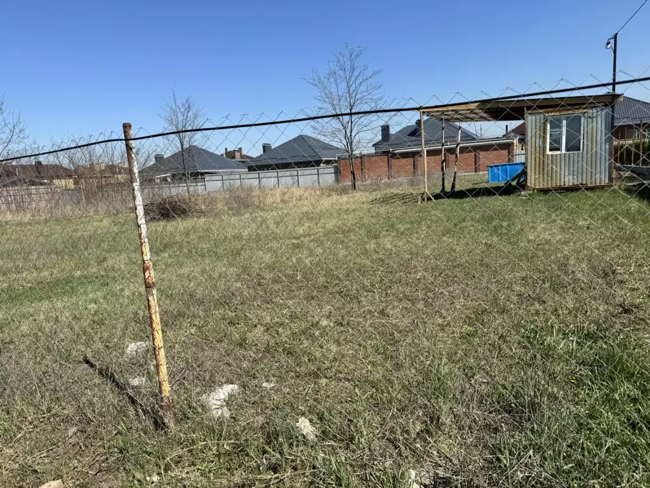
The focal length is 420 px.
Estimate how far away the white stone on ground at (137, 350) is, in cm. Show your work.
Edges: (125, 351), (149, 346)
Physical span ≈ 19.8 cm
Apparent span = √((149 - 125)² + (351 - 346)²) = 25 px
Depth = focal length × physical span / apparent span = 420 × 19.8 / 25 = 332.6 cm
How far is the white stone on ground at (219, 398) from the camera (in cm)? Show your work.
Edges: (237, 385), (214, 417)
Physical span ≈ 23.9 cm
Apparent span = √((237 - 214)² + (417 - 385)²) = 39 px
Depth = focal length × physical span / apparent span = 420 × 23.9 / 39 = 257.4 cm
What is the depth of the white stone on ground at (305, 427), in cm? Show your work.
Edges: (298, 418), (315, 439)
Physical span ≈ 14.1 cm
Apparent span = √((315 - 298)² + (439 - 418)²) = 27 px
Depth = focal length × physical span / apparent span = 420 × 14.1 / 27 = 219.3 cm
